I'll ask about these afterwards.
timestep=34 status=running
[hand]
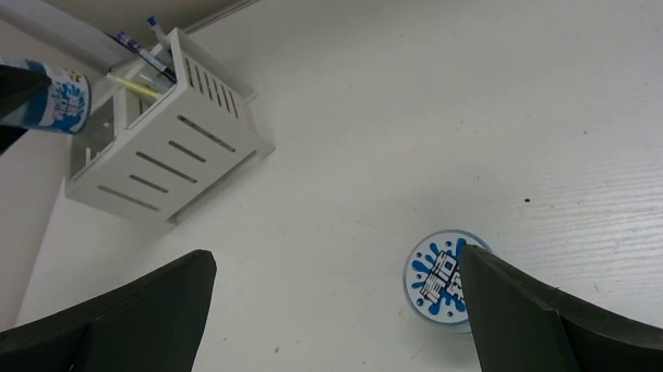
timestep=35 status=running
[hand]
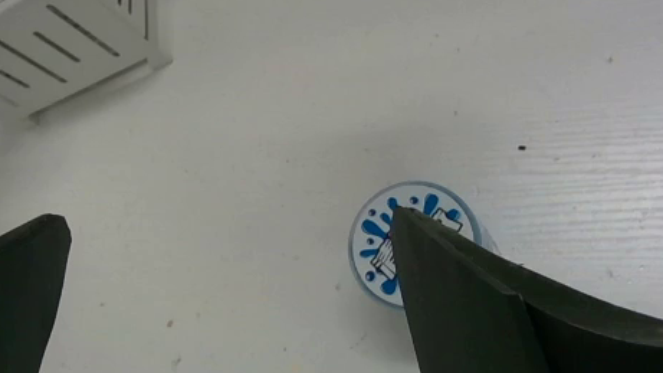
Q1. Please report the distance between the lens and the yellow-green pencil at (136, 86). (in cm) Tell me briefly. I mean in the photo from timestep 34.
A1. The camera is 46.4 cm from the yellow-green pencil at (136, 86).

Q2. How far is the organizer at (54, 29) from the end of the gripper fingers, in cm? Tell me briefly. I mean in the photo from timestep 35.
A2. Distance is 34.0 cm.

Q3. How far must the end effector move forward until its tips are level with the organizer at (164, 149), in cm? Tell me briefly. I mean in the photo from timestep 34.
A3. 24.9 cm in the pointing direction.

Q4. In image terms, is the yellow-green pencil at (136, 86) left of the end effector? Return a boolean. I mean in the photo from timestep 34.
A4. true

